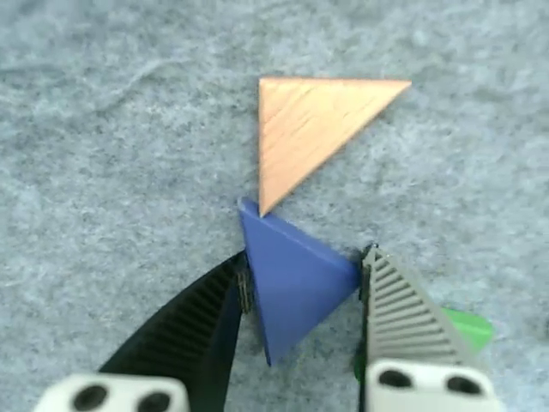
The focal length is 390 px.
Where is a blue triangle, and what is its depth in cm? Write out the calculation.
Pixel: (304, 279)
Edges: (254, 282), (352, 264)
Span in the image = sqrt((352 - 254)^2 + (282 - 264)^2) = 100 px
Physical span ≈ 3.0 cm
Depth = focal length * physical span / span in the image = 390 * 3.0 / 100 = 11.7 cm
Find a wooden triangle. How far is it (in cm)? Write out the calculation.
Pixel: (310, 116)
Edges: (272, 78), (337, 150)
Span in the image = sqrt((337 - 272)^2 + (150 - 78)^2) = 97 px
Physical span ≈ 2.3 cm
Depth = focal length * physical span / span in the image = 390 * 2.3 / 97 = 9.2 cm
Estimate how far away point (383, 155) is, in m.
0.103
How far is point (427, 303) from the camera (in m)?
0.096
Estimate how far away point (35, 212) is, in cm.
11.3
